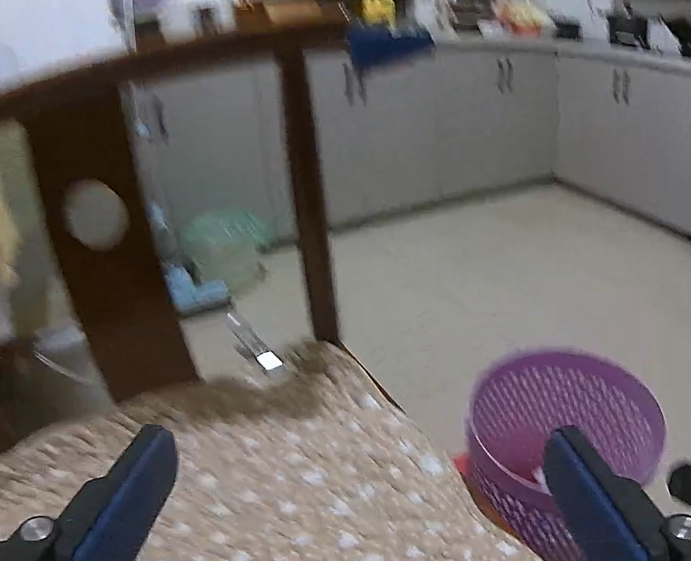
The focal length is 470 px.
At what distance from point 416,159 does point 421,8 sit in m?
0.968

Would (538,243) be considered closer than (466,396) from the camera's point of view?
No

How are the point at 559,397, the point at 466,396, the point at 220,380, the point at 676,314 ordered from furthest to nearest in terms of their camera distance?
the point at 676,314
the point at 466,396
the point at 559,397
the point at 220,380

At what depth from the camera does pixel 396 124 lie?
5.712 ft

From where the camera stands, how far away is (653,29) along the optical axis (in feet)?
5.236

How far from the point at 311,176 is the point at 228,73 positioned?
1.221 metres

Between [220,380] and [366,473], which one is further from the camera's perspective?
[220,380]

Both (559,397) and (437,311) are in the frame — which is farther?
(437,311)

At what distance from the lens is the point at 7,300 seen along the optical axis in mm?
374

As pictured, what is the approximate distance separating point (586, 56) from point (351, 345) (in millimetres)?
1733

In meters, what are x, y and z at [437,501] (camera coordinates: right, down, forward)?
(0.068, 0.166, 0.316)

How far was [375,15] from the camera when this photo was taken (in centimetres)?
196.7

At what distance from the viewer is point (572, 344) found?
113.2cm

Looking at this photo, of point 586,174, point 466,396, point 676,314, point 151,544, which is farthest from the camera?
point 586,174

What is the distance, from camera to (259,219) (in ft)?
5.478

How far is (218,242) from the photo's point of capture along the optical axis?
1.414 meters

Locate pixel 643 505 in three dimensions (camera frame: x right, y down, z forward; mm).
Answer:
(60, 45, 71)

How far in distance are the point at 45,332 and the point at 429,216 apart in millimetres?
1538

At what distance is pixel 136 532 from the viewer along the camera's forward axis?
83 millimetres

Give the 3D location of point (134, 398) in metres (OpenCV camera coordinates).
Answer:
(-0.204, 0.112, 0.405)

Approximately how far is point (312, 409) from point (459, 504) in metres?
0.170

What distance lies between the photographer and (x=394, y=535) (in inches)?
11.68

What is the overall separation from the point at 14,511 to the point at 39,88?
372 millimetres
